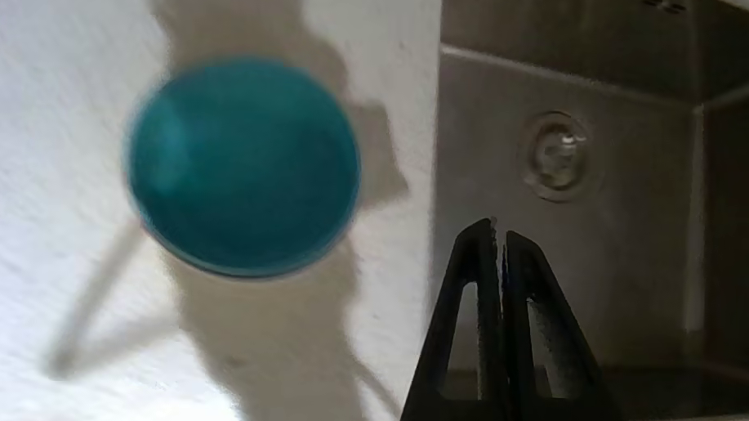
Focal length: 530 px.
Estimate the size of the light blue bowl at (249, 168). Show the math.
Real span: about 11.2 cm
Opposite edges: (134, 199), (354, 141)
Apparent span = sqrt((354 - 134)^2 + (199 - 141)^2) = 228 px
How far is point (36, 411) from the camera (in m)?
0.288
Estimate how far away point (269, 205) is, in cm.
30.2
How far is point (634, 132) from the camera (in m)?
0.723
